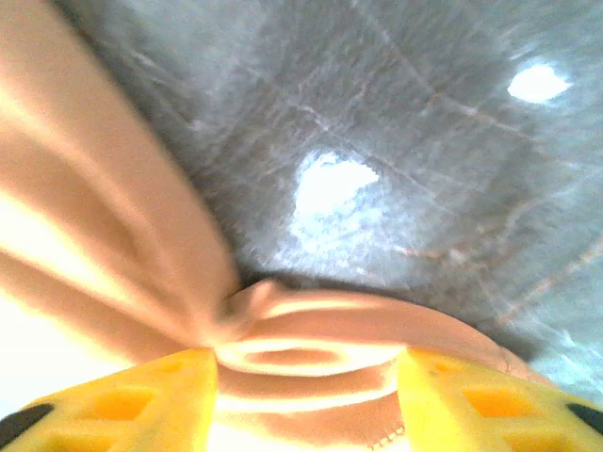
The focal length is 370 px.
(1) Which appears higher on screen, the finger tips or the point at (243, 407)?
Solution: the finger tips
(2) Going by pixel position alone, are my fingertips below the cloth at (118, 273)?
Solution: yes
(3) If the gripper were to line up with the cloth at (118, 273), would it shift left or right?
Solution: left
